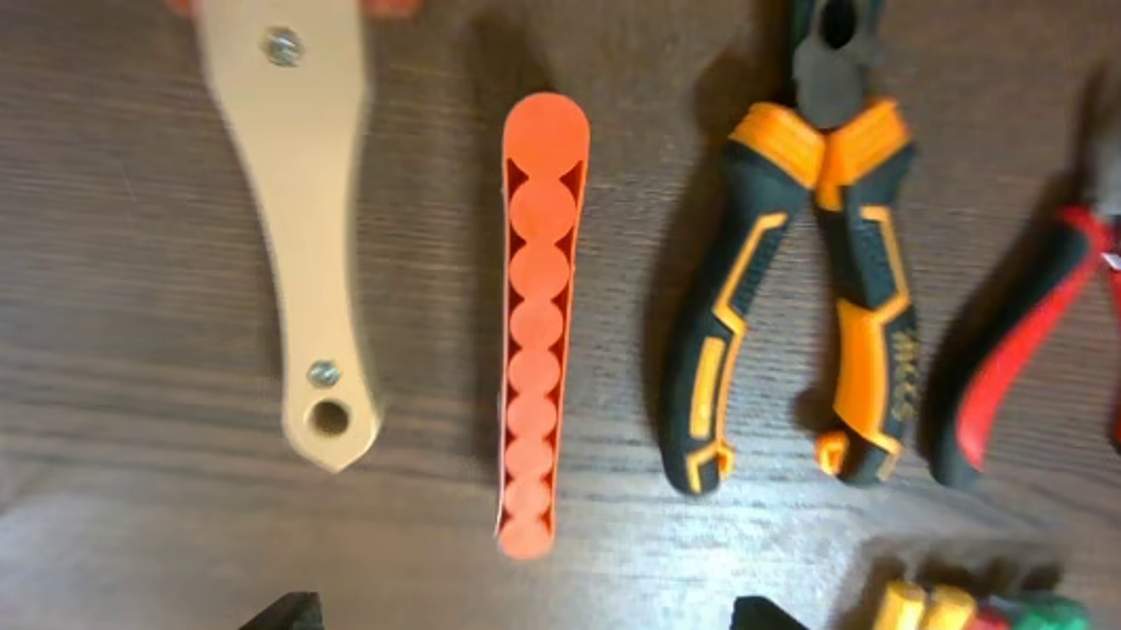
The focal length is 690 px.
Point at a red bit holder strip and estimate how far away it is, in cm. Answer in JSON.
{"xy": [546, 144], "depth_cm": 15.1}
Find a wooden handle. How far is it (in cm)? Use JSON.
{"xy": [283, 64], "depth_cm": 14.8}
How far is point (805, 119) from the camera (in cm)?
15.6
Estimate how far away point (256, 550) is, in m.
0.219
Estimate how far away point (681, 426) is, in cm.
18.1
